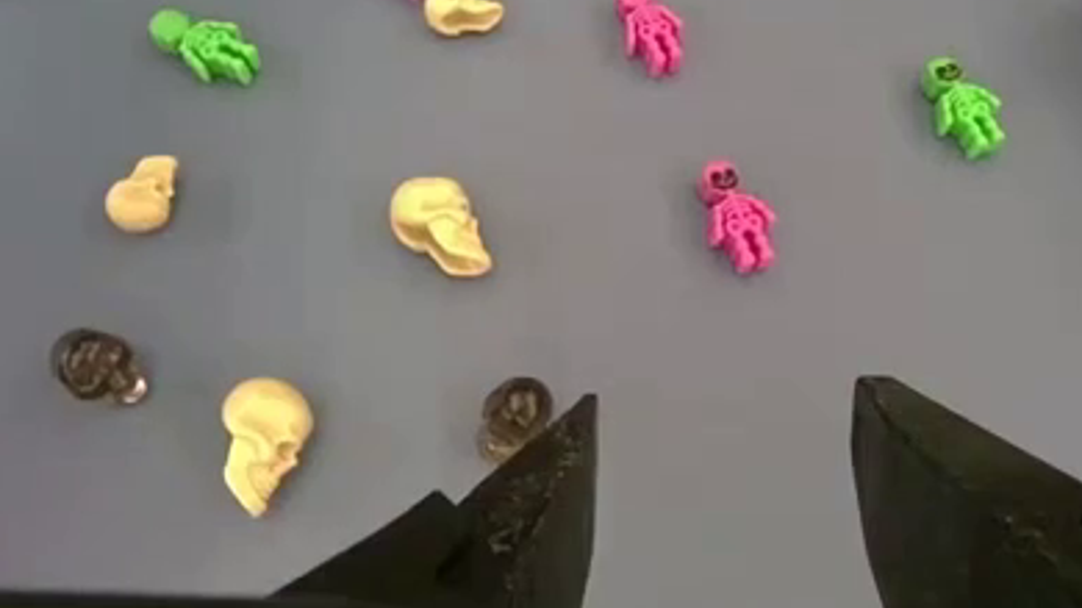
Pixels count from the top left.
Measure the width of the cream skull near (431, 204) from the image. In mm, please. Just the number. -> 21
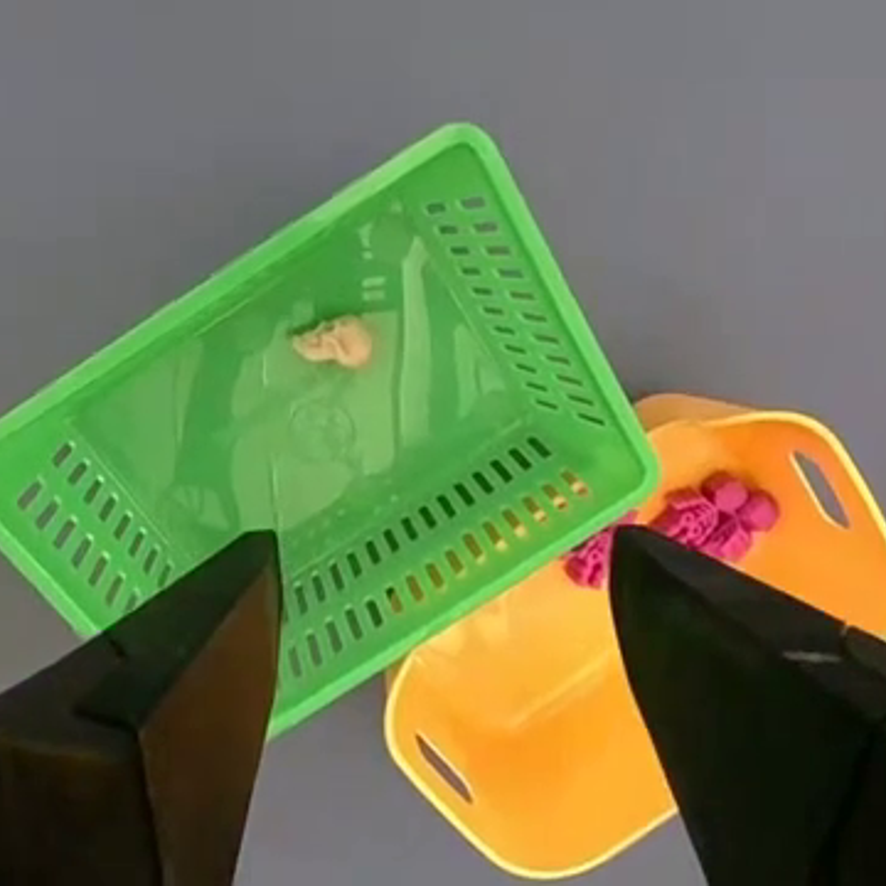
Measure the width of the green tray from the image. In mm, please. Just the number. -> 148
